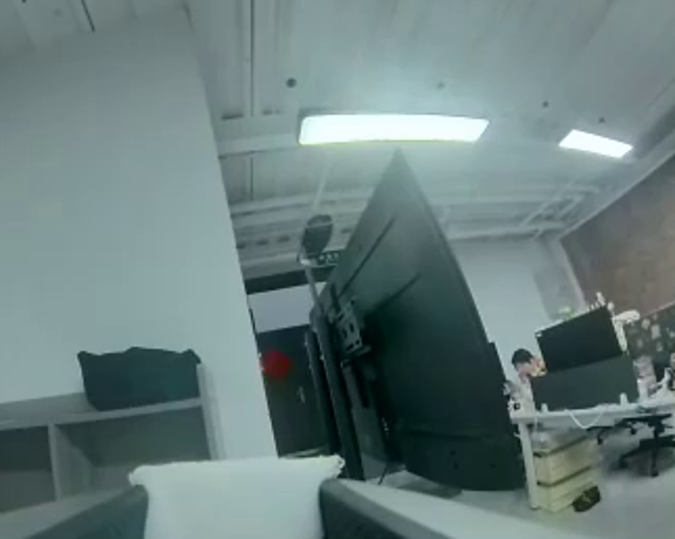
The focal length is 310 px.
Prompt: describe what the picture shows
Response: A tilted view of an office with a large dark screen on a stand, shelving on the left, and a person near desks and monitors on the right.

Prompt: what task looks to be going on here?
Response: No clear manipulation task is visible, the camera is just looking up across an office.

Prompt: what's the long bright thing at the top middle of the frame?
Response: a ceiling light

Prompt: Estimate depth: the surface at 5,243.
Response: Approx. 0.508 m.

Prompt: I'd like the distance from the camera to the point at 235,527.
Response: Approx. 0.083 m.

Prompt: what is distance between the surface at 410,452 and the point at 235,527
Response: Approx. 0.845 m.

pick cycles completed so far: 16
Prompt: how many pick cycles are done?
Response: 16 cycles

